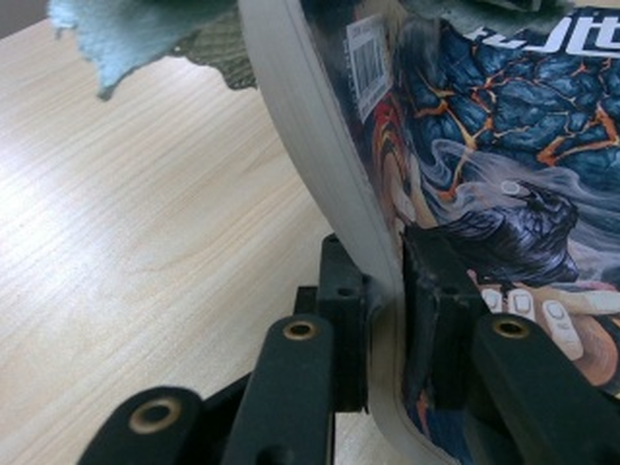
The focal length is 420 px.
Q: Work out whether pixel <572, 241> or pixel <462, 146> is the more distant one.
A: pixel <462, 146>
Q: Depth of pixel <376, 388> from the viewer in cm?
A: 8.5
Q: Is the camera closer to pixel <146, 173> than to pixel <237, 283>? Reply YES or NO.
A: NO
Q: Need depth of pixel <86, 334> from the camera. Report lengths in cm.
A: 16.2
Q: Has pixel <609, 113> got more than 7.5 cm of space between it and the camera? Reply YES or NO.
A: YES
